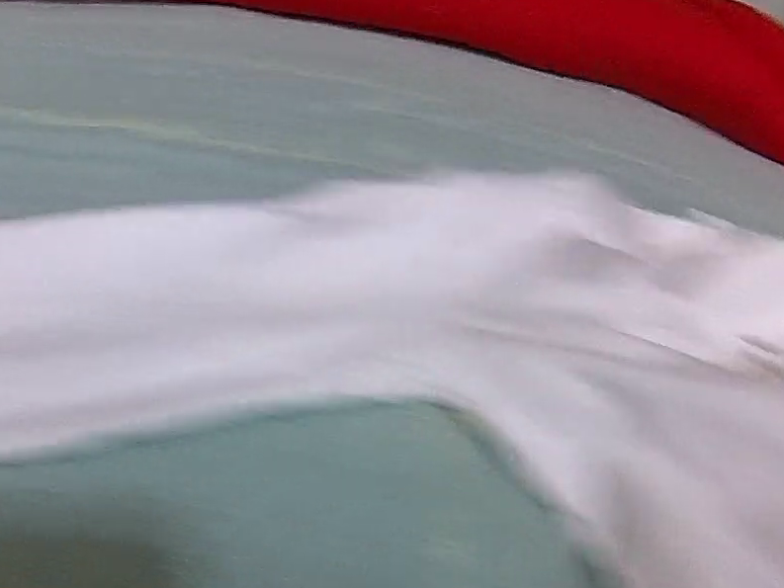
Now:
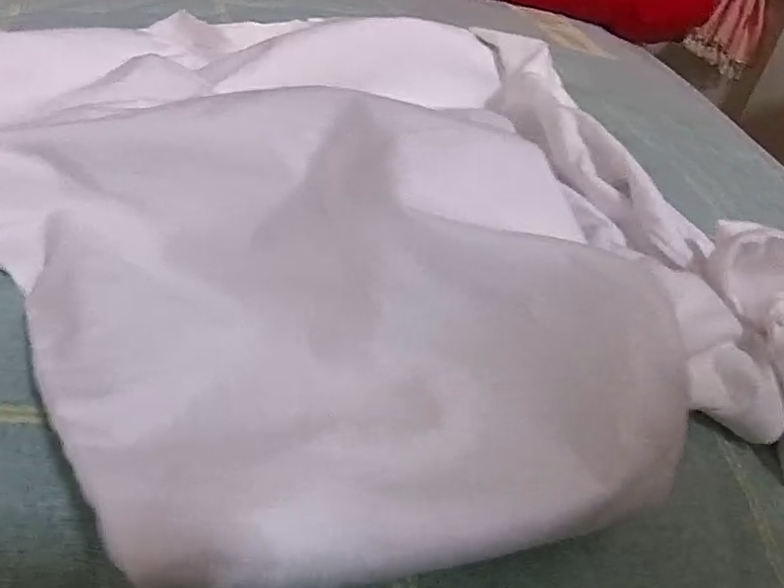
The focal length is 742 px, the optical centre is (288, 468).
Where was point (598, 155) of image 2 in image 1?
out of view
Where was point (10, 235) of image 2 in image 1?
[551, 465]
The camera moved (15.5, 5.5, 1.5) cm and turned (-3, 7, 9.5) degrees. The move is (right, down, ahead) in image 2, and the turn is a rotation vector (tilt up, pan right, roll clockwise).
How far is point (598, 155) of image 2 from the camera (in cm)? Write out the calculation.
Same point in image 1: out of view, so can't triangulate
Depth by eye: about 36.8 cm
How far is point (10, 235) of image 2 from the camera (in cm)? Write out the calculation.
Same point in image 1: (551, 465)
Lens distortion: too large to triangulate
Depth by eye: about 23.8 cm
